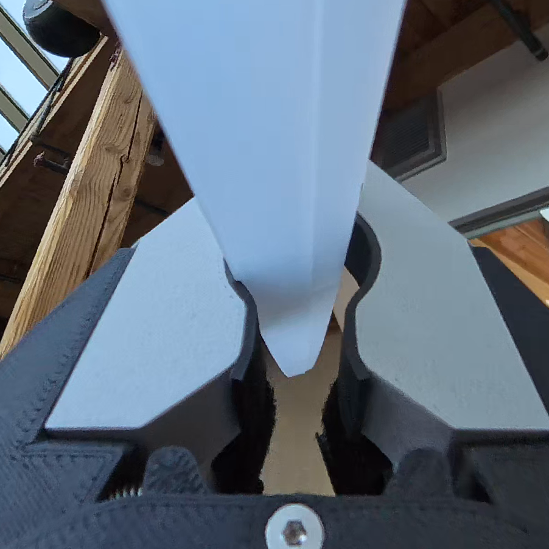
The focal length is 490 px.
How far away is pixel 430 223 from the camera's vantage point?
0.10 metres

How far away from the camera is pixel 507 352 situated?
2.92 inches

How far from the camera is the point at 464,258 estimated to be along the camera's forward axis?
0.09 metres

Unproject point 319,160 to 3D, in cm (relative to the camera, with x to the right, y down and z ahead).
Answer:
(0.6, -1.5, 6.2)

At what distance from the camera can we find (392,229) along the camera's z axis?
0.319 ft

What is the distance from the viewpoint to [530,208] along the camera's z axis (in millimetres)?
1773

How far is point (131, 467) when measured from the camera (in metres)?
0.07

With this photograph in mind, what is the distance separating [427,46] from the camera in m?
2.32

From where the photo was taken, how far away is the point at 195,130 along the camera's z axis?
0.06m

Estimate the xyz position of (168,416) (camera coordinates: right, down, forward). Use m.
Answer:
(-0.014, 0.018, 0.071)

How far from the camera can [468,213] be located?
1925 millimetres

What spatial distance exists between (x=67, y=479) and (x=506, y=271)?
74 mm

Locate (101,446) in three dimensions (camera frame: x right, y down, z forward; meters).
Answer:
(-0.021, 0.021, 0.069)
